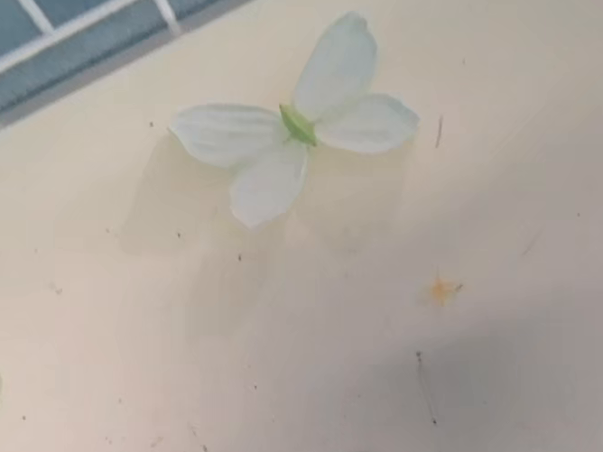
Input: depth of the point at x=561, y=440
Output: approx. 19.7 centimeters
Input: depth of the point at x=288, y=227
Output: approx. 27.3 centimeters
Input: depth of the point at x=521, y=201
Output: approx. 25.0 centimeters
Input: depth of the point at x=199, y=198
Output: approx. 29.6 centimeters
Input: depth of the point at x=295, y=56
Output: approx. 33.0 centimeters
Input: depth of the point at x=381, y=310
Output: approx. 24.0 centimeters
